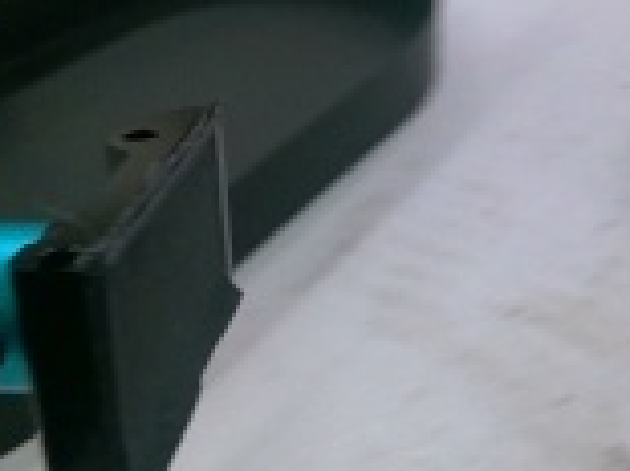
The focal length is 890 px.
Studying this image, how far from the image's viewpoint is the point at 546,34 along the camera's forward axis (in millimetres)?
351

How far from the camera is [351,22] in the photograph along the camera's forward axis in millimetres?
366

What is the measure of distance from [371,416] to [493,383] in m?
0.03

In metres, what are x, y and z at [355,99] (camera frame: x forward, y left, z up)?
(0.277, -0.013, 0.043)

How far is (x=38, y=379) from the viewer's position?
7.9 centimetres

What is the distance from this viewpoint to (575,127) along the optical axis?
11.84 inches

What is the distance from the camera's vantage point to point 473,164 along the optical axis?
28.9 centimetres

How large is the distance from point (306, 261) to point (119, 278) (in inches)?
7.23

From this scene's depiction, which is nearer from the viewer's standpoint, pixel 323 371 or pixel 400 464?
pixel 400 464

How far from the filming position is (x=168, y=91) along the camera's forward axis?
1.103ft

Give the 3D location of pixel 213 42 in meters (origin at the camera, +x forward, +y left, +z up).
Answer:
(0.363, 0.041, 0.080)

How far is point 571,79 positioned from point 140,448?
27.8 cm

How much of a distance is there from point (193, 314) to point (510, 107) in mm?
239

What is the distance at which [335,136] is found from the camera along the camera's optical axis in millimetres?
276

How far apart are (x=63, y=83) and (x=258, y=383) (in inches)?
6.77

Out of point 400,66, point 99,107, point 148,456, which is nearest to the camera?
point 148,456

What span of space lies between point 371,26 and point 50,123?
131mm

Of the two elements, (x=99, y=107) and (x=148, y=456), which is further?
(x=99, y=107)

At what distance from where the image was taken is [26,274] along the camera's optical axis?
3.00 inches

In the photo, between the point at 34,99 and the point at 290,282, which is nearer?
the point at 290,282

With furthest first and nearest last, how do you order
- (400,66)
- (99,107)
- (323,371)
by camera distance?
(99,107) > (400,66) > (323,371)

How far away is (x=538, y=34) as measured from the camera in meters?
0.35

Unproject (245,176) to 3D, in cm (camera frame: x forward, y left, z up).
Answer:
(24.8, 1.8, 1.7)
